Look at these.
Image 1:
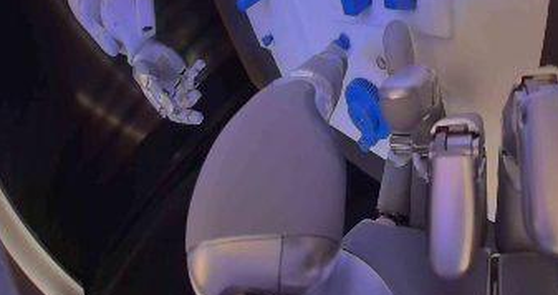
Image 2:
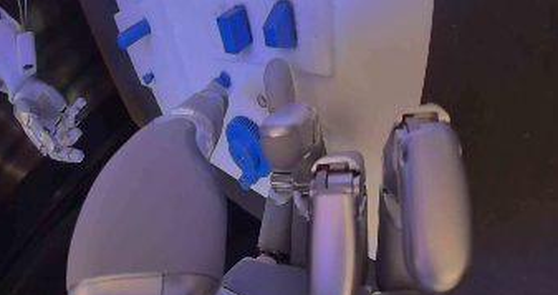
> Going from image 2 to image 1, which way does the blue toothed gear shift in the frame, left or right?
Right
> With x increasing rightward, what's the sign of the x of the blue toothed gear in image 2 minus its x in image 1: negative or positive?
Negative
